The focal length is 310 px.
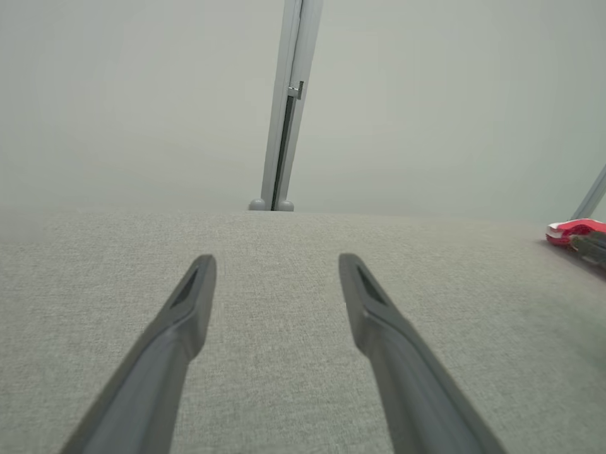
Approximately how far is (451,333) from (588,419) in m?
0.094

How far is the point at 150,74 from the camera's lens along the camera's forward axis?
1.849 ft

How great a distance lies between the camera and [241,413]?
157 mm

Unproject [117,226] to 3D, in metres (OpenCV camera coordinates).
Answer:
(-0.192, -0.001, 0.310)

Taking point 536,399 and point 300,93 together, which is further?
point 300,93

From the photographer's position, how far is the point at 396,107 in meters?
0.730

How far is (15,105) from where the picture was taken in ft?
1.702

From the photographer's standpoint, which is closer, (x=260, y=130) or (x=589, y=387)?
(x=589, y=387)

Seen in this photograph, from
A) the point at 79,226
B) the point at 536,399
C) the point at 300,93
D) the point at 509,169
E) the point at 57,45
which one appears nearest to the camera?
the point at 536,399

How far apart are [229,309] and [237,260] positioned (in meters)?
0.065

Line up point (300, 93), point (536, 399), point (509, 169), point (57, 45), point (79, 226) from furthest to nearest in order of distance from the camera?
point (509, 169) > point (300, 93) > point (57, 45) > point (79, 226) > point (536, 399)

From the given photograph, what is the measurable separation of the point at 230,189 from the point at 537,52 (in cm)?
79.4

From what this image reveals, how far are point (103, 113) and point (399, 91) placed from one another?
61.9 cm

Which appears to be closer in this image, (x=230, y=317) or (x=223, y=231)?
(x=230, y=317)

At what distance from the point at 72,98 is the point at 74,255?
452mm

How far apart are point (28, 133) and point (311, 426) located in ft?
2.315

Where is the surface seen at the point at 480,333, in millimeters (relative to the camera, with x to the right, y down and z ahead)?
(142, 85, 247)

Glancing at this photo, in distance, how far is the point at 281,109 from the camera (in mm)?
670

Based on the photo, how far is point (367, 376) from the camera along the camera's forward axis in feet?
0.628

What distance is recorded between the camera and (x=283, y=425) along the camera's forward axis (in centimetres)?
15.6

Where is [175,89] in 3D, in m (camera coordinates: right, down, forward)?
(-0.242, -0.265, 0.588)

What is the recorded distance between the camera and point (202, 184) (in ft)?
2.289

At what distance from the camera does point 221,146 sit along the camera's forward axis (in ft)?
2.193
